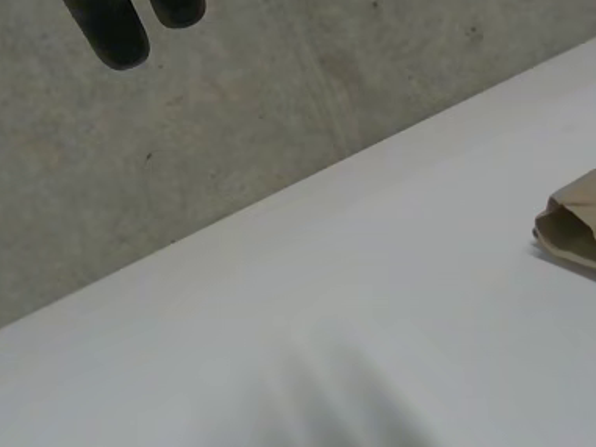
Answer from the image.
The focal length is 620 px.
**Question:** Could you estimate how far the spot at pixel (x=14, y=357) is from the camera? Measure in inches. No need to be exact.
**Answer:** around 24 inches

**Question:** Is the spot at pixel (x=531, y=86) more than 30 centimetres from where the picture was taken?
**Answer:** yep

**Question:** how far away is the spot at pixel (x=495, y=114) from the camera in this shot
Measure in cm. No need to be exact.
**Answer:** around 66 centimetres

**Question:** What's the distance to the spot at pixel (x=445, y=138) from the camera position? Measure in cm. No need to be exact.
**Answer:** around 67 centimetres

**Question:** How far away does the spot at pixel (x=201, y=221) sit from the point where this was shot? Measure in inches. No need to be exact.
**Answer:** around 28 inches

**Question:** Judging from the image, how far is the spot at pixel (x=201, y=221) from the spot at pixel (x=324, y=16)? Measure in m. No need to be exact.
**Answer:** around 0.28 metres

